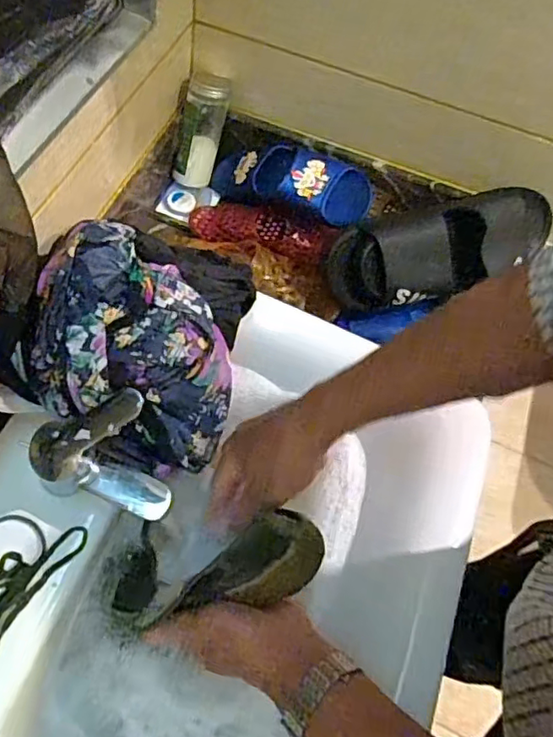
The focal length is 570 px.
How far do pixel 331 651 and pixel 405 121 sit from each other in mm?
597

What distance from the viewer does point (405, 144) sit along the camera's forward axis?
0.758 m

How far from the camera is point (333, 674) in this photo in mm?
495

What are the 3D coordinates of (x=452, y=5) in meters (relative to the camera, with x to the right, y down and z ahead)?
(0.187, -0.401, 0.598)

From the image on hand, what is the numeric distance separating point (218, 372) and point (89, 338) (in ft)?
0.400

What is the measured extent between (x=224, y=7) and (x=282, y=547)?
0.619 meters

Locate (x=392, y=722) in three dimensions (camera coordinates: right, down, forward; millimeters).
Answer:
(71, 233, 461)

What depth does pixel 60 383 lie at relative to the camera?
0.459m

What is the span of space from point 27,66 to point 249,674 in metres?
0.501

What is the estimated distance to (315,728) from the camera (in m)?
0.461

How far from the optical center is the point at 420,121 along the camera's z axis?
72.4cm

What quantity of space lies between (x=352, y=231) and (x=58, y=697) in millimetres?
557

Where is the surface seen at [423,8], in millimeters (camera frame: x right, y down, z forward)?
(159, -406, 608)

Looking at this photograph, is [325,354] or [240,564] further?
[325,354]

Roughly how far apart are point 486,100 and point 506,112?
29 millimetres

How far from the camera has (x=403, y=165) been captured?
0.787m

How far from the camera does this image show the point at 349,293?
719 mm

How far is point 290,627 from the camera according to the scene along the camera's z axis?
1.694ft

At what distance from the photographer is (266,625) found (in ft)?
1.698
